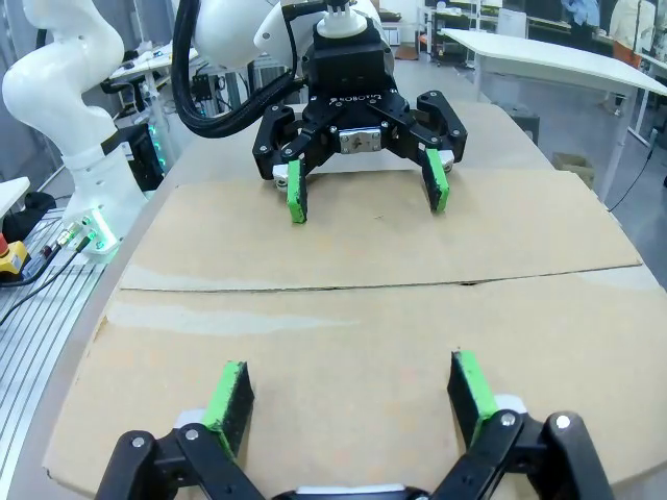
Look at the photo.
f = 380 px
Q1. Tell me by how much the surface at (150, 239) is farther from the camera than the surface at (360, 478).
[A] 11 cm
[B] 6 cm
A1. A

Q2. Tell me by how much the surface at (322, 216) is farther from the camera than the surface at (475, 398).
[A] 56 cm
[B] 13 cm
[C] 27 cm
A2. B

Q3. Tell me by how much the surface at (461, 289) is farther from the camera than the surface at (467, 355).
[A] 8 cm
[B] 5 cm
A3. B

Q4. depth from camera for the surface at (567, 332)
[A] 2 cm
[B] 16 cm
[C] 7 cm
[D] 3 cm
A4. B

Q5. Not the pixel distance, the real one: how far is the surface at (461, 289) from the surface at (475, 398)?
[A] 2 cm
[B] 8 cm
[C] 4 cm
A5. B

